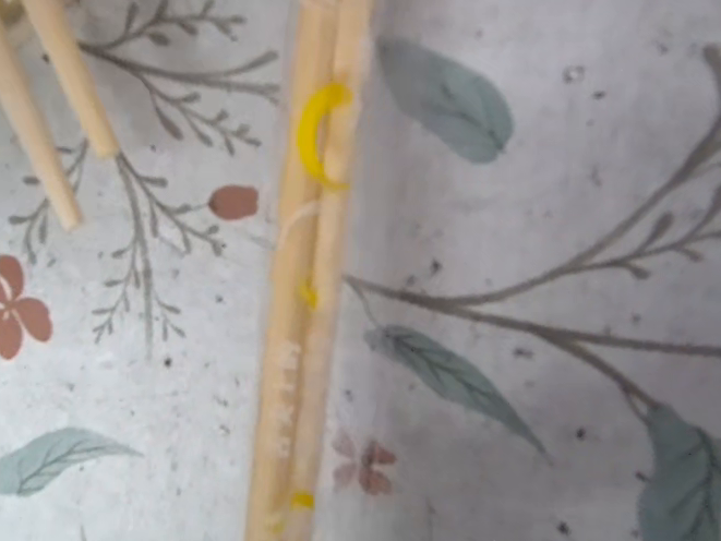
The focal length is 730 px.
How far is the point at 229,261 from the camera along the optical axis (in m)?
0.120

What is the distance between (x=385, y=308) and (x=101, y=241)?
50 mm

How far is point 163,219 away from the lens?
12.0cm

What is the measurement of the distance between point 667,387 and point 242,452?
0.216 feet

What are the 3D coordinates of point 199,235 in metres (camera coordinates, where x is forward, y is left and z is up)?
(0.120, 0.028, 0.006)

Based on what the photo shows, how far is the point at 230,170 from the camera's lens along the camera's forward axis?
4.63 inches

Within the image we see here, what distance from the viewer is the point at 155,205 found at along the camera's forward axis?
120 mm

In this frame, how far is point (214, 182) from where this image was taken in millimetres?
118

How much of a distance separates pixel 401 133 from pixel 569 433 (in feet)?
0.161

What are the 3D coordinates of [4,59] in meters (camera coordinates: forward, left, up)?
(0.098, 0.051, 0.028)

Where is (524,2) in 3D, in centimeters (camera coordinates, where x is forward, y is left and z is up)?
(11.0, -2.2, 3.5)

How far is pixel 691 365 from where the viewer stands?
112mm

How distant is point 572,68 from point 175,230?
6.4 cm

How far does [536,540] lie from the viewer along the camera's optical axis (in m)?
0.118

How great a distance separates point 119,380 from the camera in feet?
0.409

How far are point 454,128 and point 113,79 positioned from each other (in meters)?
0.056

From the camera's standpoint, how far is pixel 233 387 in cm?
12.2

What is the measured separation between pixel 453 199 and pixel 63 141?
0.066m
